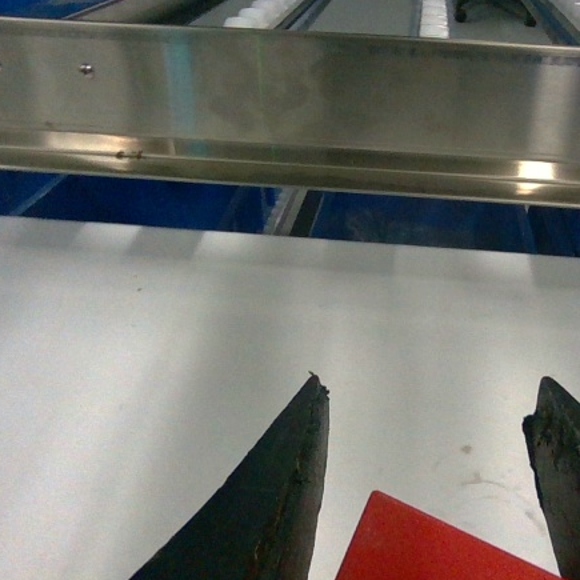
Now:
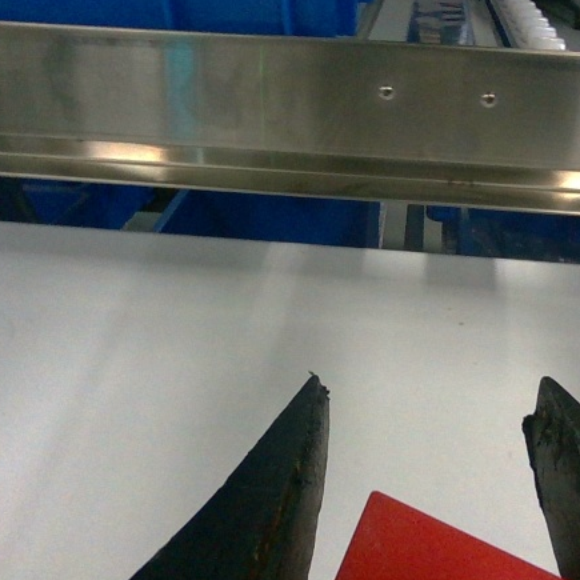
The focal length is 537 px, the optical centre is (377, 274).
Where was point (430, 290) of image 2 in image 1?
[134, 261]
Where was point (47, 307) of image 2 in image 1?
out of view
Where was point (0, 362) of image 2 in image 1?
out of view
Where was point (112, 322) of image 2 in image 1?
out of view
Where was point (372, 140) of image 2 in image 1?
[2, 110]
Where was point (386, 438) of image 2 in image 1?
[16, 397]
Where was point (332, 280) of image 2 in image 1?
[44, 252]
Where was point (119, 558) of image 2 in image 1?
out of view
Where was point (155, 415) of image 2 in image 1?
out of view
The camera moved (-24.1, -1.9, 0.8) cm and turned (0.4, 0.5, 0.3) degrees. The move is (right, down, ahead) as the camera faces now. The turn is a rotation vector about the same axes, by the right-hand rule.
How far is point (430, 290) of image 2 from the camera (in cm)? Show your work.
Match in image 1: (134, 261)
Lens distortion: small
Corrected for the turn = (134, 261) rotated by (-0.4, -0.5, -0.3) degrees = (128, 266)
Disparity in x = 128 − 430 = -302 px
Pixels from centre = 128 − 377 = -249 px
Depth = (focal length × move right − pixels from centre × move ahead) ÷ disparity = (537 × (-24.1) − (-249) × 0.8) ÷ (-302) = (-12941.7 − (-199.2)) ÷ (-302) = -12742.5 ÷ (-302) = 42.2 cm
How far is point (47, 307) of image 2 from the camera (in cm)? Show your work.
Match in image 1: out of view, so can't triangulate
Depth ≈ 40.2 cm
